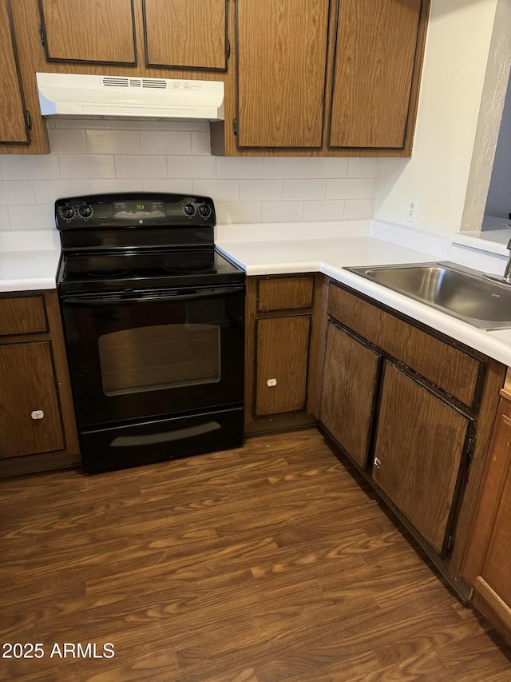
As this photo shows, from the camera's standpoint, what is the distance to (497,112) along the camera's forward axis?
206 cm

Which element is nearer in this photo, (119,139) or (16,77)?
(16,77)

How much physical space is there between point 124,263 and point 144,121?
0.68m

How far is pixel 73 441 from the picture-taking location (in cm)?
211

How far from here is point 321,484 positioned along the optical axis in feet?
6.95

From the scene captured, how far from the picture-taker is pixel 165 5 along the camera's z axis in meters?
1.91

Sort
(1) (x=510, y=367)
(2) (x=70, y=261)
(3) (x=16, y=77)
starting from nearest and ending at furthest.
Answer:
(1) (x=510, y=367)
(3) (x=16, y=77)
(2) (x=70, y=261)

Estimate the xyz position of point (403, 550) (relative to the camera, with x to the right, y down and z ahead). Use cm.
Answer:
(54, 76, 178)

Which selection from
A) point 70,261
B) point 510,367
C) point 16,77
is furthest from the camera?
point 70,261

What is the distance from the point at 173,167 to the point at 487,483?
192 centimetres

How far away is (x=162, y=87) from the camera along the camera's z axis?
1925 mm

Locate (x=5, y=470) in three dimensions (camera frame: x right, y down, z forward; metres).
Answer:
(-1.07, 0.56, 2.11)

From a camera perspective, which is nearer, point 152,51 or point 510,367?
point 510,367

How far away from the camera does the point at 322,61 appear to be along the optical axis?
216 cm

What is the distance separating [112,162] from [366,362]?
1.49m

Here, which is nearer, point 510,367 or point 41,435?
point 510,367

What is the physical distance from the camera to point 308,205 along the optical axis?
8.80 feet

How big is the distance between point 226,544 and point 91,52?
192cm

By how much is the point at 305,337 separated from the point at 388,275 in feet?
1.52

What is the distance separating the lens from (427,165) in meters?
2.37

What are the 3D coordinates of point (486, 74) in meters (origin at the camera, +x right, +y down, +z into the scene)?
(0.94, -1.08, 1.99)

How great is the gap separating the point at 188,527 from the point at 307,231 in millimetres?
1647

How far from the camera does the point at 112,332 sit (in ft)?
6.48
